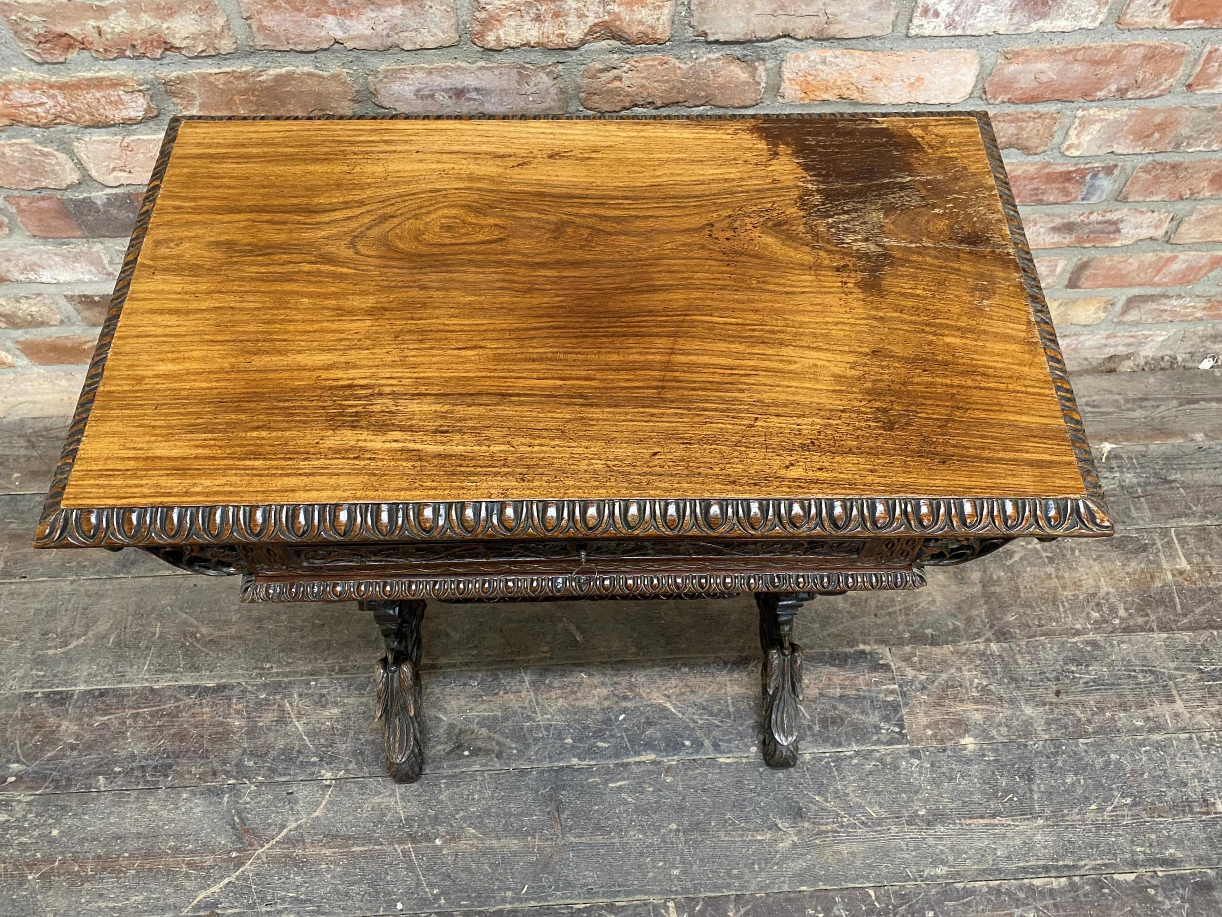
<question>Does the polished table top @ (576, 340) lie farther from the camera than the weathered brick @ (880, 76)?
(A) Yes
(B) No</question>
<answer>(B)</answer>
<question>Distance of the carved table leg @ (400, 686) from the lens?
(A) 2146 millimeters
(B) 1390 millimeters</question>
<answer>(B)</answer>
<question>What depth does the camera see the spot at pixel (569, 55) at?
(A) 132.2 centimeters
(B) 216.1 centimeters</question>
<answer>(A)</answer>
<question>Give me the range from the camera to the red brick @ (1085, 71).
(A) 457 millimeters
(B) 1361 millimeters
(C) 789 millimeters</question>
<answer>(B)</answer>
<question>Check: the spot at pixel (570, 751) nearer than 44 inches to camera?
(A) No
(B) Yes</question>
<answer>(A)</answer>
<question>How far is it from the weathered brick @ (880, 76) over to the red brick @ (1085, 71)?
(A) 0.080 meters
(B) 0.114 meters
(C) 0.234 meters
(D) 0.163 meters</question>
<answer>(C)</answer>
